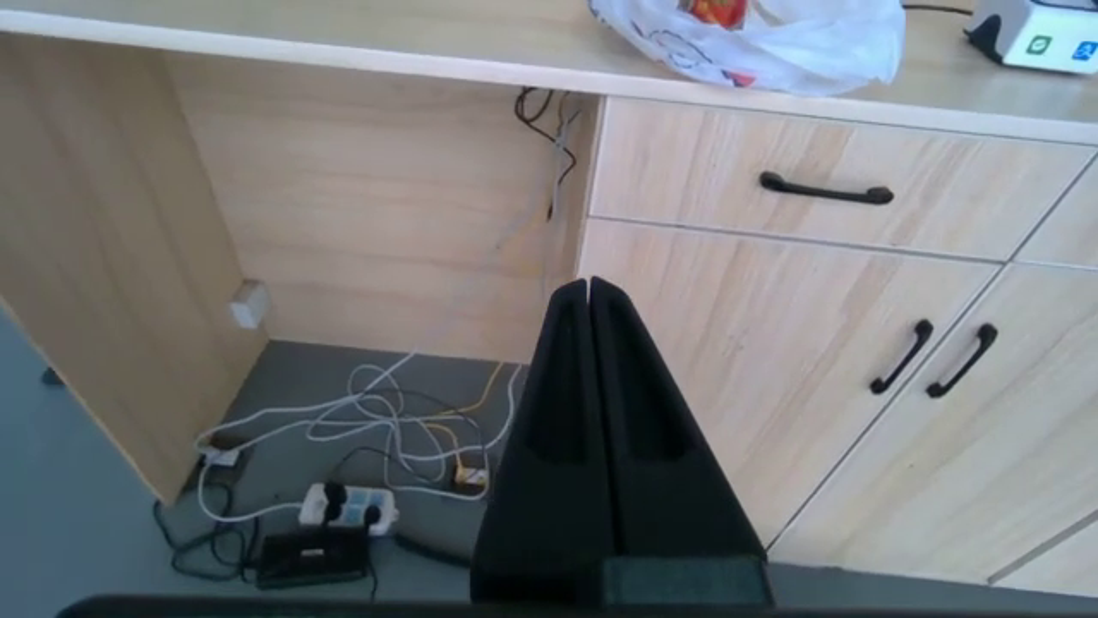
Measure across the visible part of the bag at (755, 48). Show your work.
Real size ≈ 19.5 cm
Endpoints: (639, 48), (903, 48)
Size in the image = 903 - 639 = 264 px
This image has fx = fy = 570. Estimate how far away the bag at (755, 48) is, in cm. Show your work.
Depth = focal length · real size / size in the image = 570 · 19.5 / 264 = 42.1 cm
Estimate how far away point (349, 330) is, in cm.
139.5
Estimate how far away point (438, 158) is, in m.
1.06
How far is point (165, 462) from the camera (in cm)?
110.5
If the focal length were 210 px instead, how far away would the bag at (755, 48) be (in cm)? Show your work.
Depth = focal length · real size / size in the image = 210 · 19.5 / 264 = 15.5 cm
